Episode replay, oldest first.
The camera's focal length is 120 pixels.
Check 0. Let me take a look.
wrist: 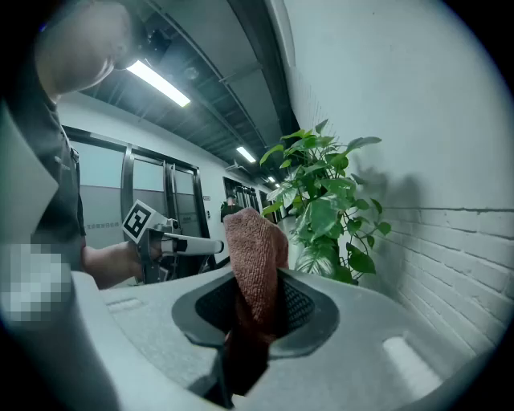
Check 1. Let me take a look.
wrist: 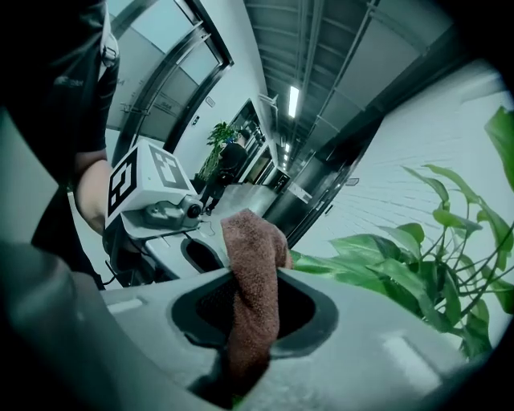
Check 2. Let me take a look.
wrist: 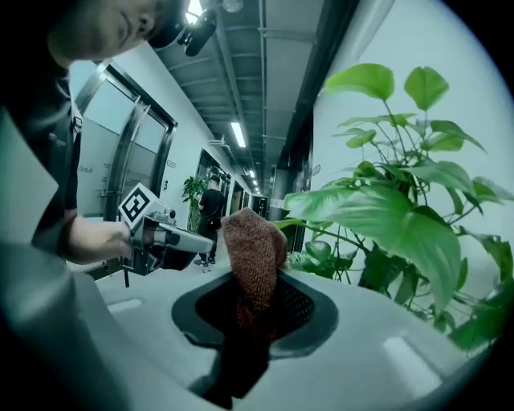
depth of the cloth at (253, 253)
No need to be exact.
The cloth at (253, 253) sits about 87 mm away.
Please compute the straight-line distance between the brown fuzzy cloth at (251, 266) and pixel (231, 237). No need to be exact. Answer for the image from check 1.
My estimate is 29 mm.
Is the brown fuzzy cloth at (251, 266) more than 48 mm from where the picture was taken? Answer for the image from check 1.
yes
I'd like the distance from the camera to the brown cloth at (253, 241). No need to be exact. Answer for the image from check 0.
Roughly 88 mm.
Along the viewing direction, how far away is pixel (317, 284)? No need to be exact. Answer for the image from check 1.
The depth is 61 mm.
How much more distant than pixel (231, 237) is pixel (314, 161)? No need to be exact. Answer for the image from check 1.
About 2809 mm further away.
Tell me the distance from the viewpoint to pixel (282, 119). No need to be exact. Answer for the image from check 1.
3405 mm or so.
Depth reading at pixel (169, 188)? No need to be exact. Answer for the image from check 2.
About 2057 mm from the camera.
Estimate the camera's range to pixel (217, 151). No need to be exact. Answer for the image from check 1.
That's 2354 mm.
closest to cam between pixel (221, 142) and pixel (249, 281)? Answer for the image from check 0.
Pixel (249, 281) is nearer.
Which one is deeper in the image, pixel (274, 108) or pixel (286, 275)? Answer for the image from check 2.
Pixel (274, 108), it's more distant.
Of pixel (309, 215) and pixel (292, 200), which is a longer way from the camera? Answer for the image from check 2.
Pixel (292, 200), it's more distant.
